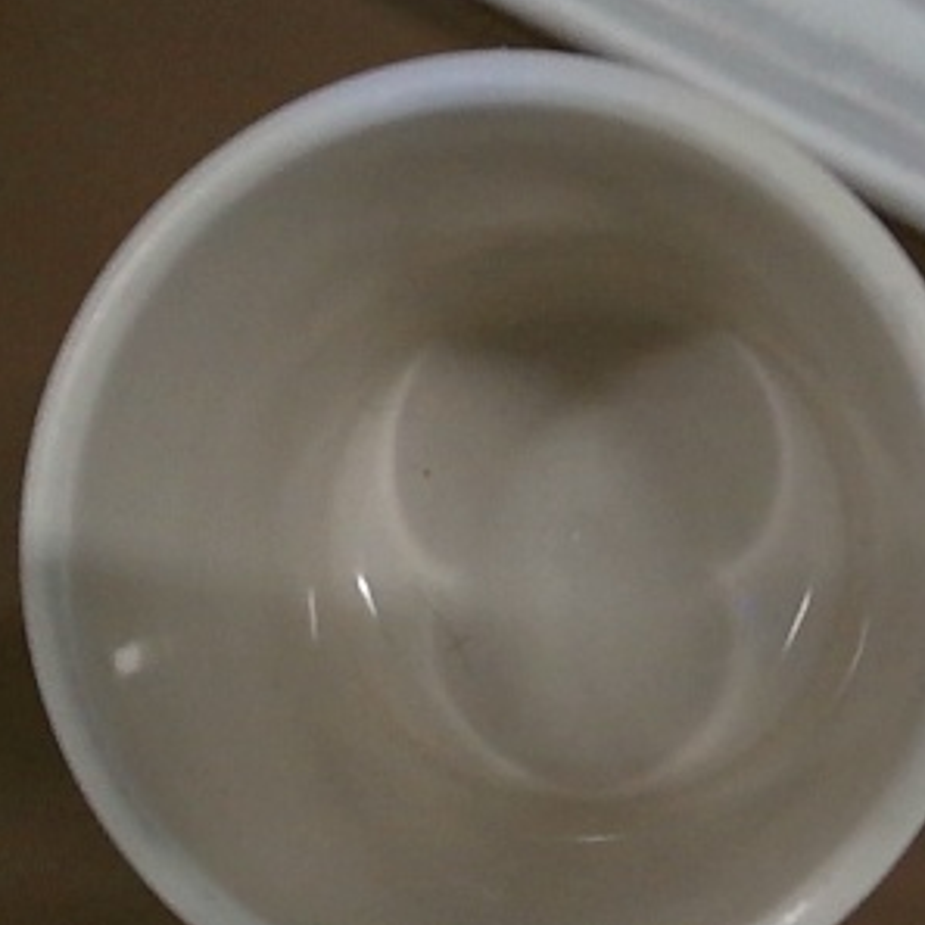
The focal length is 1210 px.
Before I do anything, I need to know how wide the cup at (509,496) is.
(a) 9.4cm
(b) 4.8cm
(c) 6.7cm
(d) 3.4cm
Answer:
(a) 9.4cm
